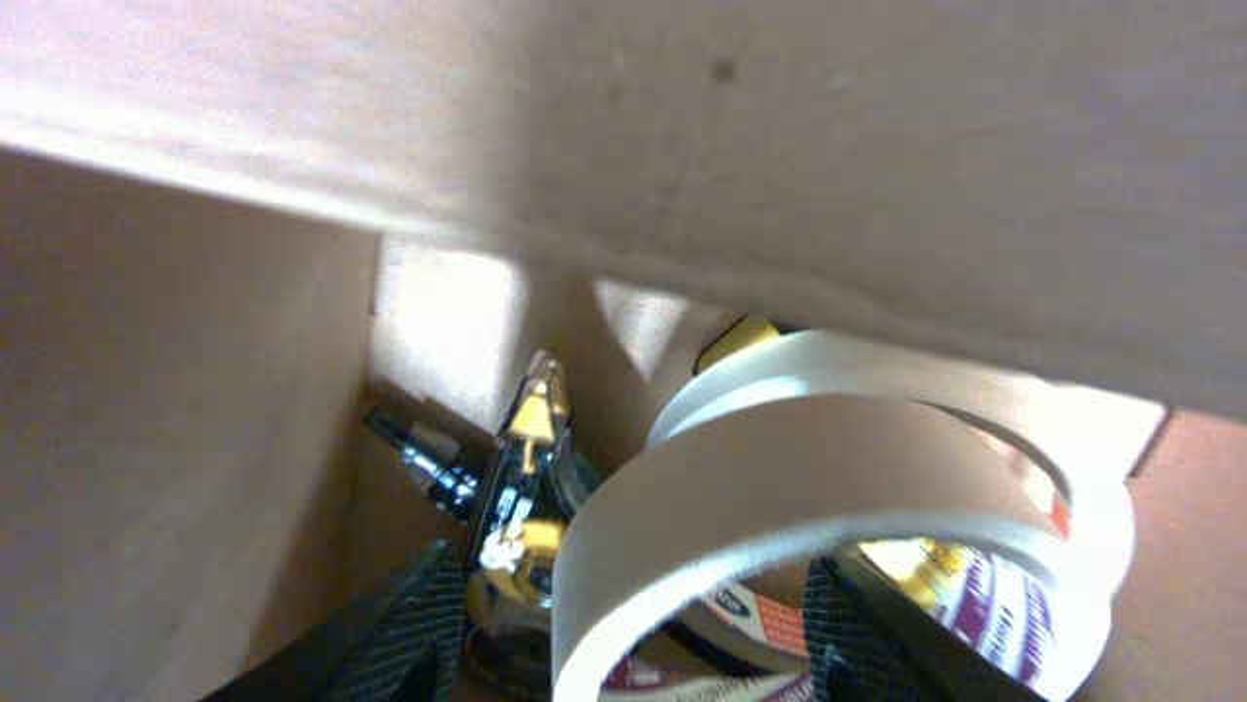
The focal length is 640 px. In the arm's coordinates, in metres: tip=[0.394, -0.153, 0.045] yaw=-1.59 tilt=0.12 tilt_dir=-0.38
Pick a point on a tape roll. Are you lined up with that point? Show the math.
Tape roll: at (811, 474)
Where the gripper would land: (622, 575)
Error right in the picture ~ 0.025 m
Error up in the picture ~ 0.020 m
Picture right, in the arm's axes = (cos(yaw), sin(yaw)) = (cos(-1.59), sin(-1.59)) = (-0.019, -1.000)
Picture up, in the arm's axes = (-sin(yaw), cos(yaw)) = (1.000, -0.019)
Move = error right * picture right + error up * picture up = 0.025 * (-0.019, -1.000) + 0.020 * (1.000, -0.019) = (0.020, -0.025) m
Target = tip + move = (0.394, -0.153) + (0.020, -0.025) = (0.414, -0.178) m
Length of the move = sqrt(0.020**2 + (-0.025)**2) = 0.032 m
Lined up (within 0.02 m)? 0.032 >= 0.02, so no
